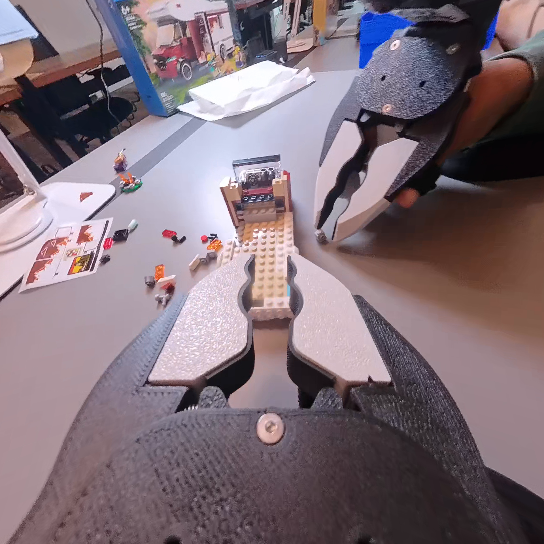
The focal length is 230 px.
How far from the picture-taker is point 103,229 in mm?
294

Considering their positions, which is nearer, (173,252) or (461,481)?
(461,481)

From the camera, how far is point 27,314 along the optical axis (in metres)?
0.23

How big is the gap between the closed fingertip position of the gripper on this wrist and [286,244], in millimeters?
62

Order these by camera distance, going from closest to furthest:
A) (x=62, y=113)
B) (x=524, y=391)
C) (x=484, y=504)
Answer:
(x=484, y=504) < (x=524, y=391) < (x=62, y=113)

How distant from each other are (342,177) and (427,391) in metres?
0.19

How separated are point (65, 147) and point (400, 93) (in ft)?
7.68

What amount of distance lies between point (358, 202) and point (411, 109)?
0.07 meters

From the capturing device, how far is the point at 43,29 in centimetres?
298.3

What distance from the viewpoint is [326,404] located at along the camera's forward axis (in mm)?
57

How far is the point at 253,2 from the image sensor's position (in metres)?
2.33

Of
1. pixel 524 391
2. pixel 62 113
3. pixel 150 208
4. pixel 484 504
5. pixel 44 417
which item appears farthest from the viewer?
pixel 62 113

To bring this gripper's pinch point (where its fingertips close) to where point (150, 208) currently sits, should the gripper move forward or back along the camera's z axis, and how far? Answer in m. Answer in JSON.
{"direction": "forward", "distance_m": 0.165}

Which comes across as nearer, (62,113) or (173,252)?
(173,252)

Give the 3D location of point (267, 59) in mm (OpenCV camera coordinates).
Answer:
(-13, -648, 695)

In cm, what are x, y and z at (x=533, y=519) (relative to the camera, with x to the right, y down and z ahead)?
(10.8, 10.2, 9.5)

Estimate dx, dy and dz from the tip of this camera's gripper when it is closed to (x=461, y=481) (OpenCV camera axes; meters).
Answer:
(0.038, 0.051, -0.099)

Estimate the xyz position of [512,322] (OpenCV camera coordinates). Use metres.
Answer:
(0.168, 0.035, 0.159)

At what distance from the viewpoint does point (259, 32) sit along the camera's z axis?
9.460ft

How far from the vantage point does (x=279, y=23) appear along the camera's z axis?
323.6 cm

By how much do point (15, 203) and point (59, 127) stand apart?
3.894 feet

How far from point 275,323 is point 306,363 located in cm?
11.7

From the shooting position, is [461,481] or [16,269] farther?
[16,269]

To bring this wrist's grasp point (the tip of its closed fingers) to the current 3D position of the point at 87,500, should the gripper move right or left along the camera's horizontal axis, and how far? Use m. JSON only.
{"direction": "left", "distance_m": 0.032}

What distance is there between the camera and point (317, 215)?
21.6cm

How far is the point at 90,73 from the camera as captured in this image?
5.448 feet

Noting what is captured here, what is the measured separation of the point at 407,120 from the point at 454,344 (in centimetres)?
15.9
